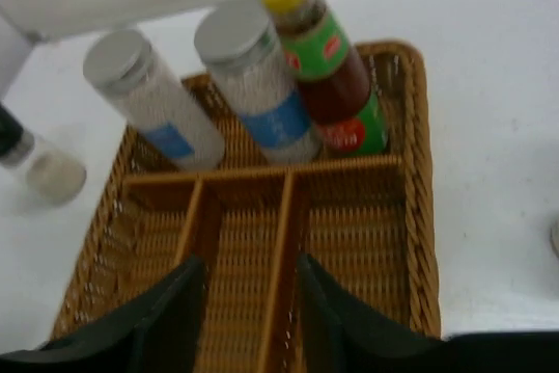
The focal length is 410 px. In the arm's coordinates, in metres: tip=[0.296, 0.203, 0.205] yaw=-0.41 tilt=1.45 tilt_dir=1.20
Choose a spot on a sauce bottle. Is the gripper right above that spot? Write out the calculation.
Sauce bottle: at (331, 75)
Going straight down, the gripper lands at: (353, 366)
Error right in the image ~ 0.034 m (measured in the arm's xy plane; from this camera angle, the point appears left of the landing spot)
Error up in the image ~ 0.148 m
Image right, in the arm's axes = (cos(yaw), sin(yaw)) = (cos(-0.41), sin(-0.41)) = (0.917, -0.399)
Image up, in the arm's axes = (-sin(yaw), cos(yaw)) = (0.399, 0.917)
Move = error right * image right + error up * image up = 0.034 * (0.917, -0.399) + 0.148 * (0.399, 0.917) = (0.090, 0.122) m
Goal = tip + move = (0.296, 0.203) + (0.090, 0.122) = (0.386, 0.325) m
Distance to move = sqrt(0.090**2 + 0.122**2) = 0.152 m
Lined up (within 0.02 m)? 0.152 >= 0.02, so no
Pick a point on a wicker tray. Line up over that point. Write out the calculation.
Wicker tray: at (359, 213)
Going straight down, the gripper lands at: (353, 366)
Error right in the image ~ 0.024 m
Error up in the image ~ 0.118 m
Image right, in the arm's axes = (cos(yaw), sin(yaw)) = (cos(-0.41), sin(-0.41)) = (0.917, -0.399)
Image up, in the arm's axes = (-sin(yaw), cos(yaw)) = (0.399, 0.917)
Move = error right * image right + error up * image up = 0.024 * (0.917, -0.399) + 0.118 * (0.399, 0.917) = (0.069, 0.099) m
Goal = tip + move = (0.296, 0.203) + (0.069, 0.099) = (0.365, 0.302) m
Distance to move = sqrt(0.069**2 + 0.099**2) = 0.121 m
Lined up already (within 0.02 m)? 0.121 >= 0.02, so no
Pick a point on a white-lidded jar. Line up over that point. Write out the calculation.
White-lidded jar: at (123, 68)
Going straight down, the gripper lands at: (353, 366)
Error right in the image ~ -0.113 m
Error up in the image ~ 0.193 m
Image right, in the arm's axes = (cos(yaw), sin(yaw)) = (cos(-0.41), sin(-0.41)) = (0.917, -0.399)
Image up, in the arm's axes = (-sin(yaw), cos(yaw)) = (0.399, 0.917)
Move = error right * image right + error up * image up = -0.113 * (0.917, -0.399) + 0.193 * (0.399, 0.917) = (-0.027, 0.222) m
Goal = tip + move = (0.296, 0.203) + (-0.027, 0.222) = (0.269, 0.425) m
Distance to move = sqrt((-0.027)**2 + 0.222**2) = 0.224 m
Lined up already (within 0.02 m)? 0.224 >= 0.02, so no
